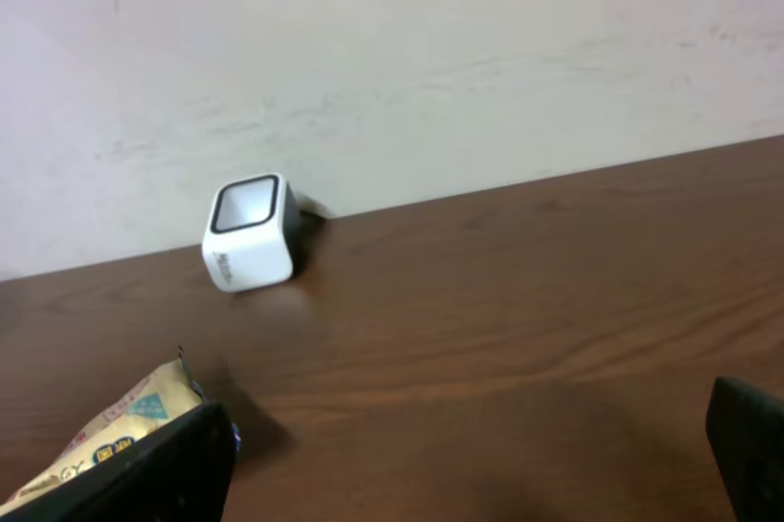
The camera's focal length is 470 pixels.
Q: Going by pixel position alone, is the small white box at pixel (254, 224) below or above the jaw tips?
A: above
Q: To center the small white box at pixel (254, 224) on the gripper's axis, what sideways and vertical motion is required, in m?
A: left: 0.207, down: 0.095
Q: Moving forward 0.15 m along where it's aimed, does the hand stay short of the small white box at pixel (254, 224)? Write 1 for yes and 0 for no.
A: 1
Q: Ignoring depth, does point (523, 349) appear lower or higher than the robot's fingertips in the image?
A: higher
